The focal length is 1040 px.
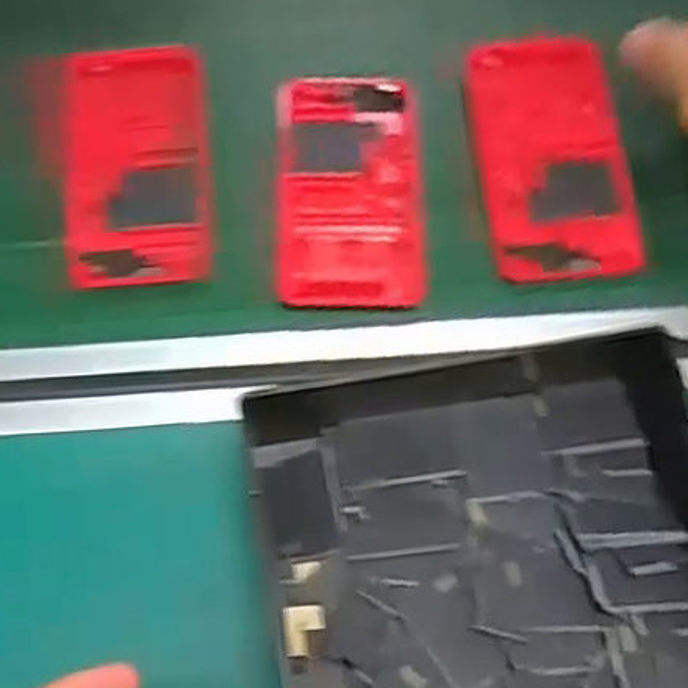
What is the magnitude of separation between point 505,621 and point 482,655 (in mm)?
15

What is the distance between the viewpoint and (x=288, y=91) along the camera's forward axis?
49.2 cm

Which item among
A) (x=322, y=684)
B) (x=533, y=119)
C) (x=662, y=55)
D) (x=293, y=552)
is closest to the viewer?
(x=322, y=684)

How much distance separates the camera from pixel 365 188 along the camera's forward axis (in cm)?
47.1

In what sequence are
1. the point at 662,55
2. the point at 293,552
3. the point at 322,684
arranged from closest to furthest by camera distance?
1. the point at 322,684
2. the point at 293,552
3. the point at 662,55

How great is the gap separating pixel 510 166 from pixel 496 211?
2.3cm

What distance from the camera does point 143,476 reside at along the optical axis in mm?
720

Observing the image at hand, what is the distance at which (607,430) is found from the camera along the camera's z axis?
16.14 inches

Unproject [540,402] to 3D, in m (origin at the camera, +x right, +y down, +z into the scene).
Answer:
(0.076, 0.023, 0.412)

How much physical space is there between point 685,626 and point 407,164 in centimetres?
23.0

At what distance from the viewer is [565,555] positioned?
14.85 inches

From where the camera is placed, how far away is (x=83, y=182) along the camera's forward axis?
472mm

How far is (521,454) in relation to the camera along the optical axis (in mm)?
403

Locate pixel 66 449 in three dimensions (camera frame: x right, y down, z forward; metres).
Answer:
(-0.188, 0.071, 0.691)

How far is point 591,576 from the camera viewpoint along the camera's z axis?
14.64 inches

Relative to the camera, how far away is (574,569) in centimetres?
37.4

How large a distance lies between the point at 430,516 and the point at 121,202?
0.656ft

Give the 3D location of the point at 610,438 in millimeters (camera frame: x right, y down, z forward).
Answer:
(102, 37, 408)

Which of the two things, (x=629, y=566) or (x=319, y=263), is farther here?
(x=319, y=263)

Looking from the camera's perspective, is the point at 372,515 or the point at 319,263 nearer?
the point at 372,515

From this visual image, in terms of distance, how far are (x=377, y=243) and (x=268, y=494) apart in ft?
0.419

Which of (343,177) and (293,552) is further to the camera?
(343,177)

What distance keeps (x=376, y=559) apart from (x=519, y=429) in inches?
3.05
